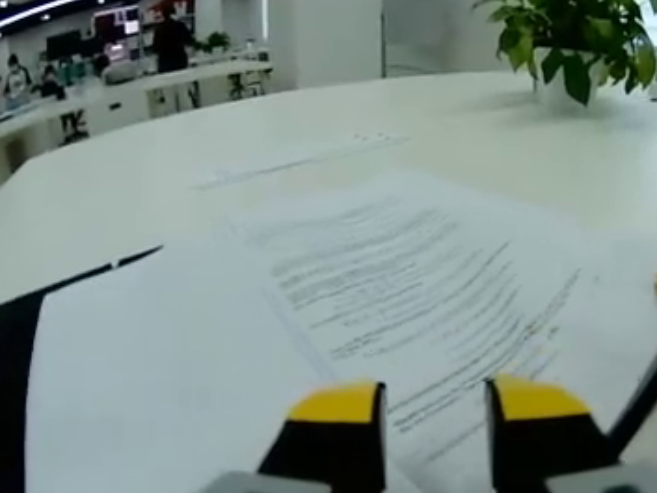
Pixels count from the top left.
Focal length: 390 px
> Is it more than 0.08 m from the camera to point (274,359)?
yes
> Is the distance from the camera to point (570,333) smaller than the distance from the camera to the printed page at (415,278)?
yes
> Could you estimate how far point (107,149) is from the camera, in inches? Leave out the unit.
27.2
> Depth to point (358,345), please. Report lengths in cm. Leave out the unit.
19.3
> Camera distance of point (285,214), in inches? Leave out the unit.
12.9
